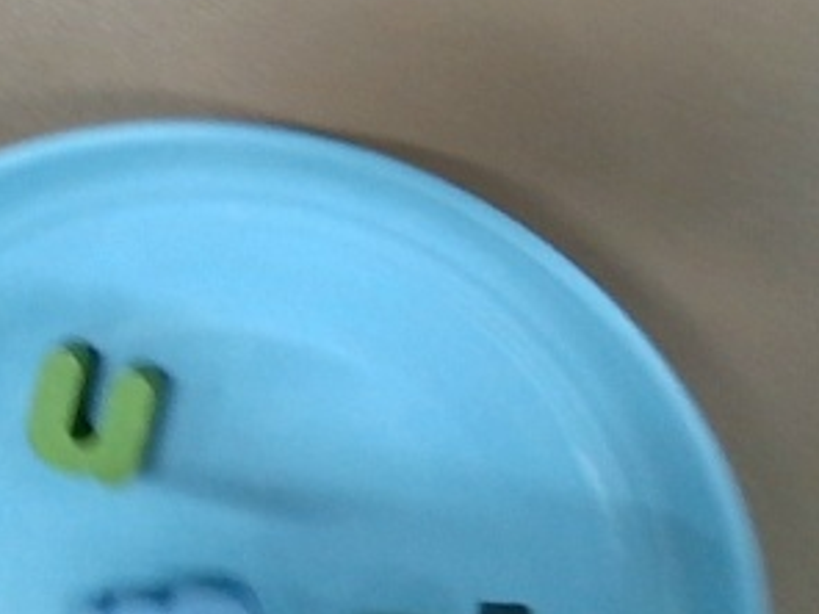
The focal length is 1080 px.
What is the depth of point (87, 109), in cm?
20.2
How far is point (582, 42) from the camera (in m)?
0.19
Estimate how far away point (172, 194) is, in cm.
18.9
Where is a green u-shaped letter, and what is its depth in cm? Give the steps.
Position in the image: (128, 435)
Endpoints: (33, 395), (153, 430)
Size in pixels = √((153 − 33)² + (430 − 395)²) = 125 px
Real size ≈ 2.4 cm
Distance = focal length × real size ÷ size in pixels = 1080 × 2.4 ÷ 125 = 20.7 cm
